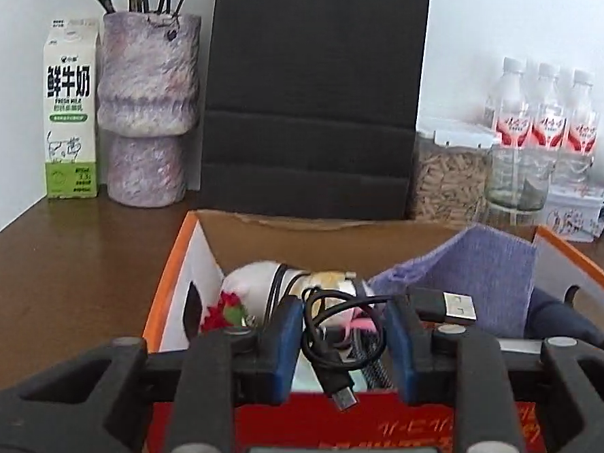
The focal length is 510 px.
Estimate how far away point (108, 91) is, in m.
0.56
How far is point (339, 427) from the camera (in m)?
0.23
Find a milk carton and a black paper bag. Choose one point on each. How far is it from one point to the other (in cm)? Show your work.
Milk carton: at (71, 115), depth ≈ 58.5 cm
Black paper bag: at (316, 88), depth ≈ 59.4 cm
Difference across the image ≈ 32.0 cm
Depth difference = 59.4 - 58.5 = 0.9 cm
Total distance = sqrt(difference across the image^2 + depth difference^2) = sqrt(32.0^2 + 0.9^2) = 32.0 cm
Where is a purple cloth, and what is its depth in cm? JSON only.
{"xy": [476, 268], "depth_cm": 37.3}
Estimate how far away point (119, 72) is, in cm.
55.4
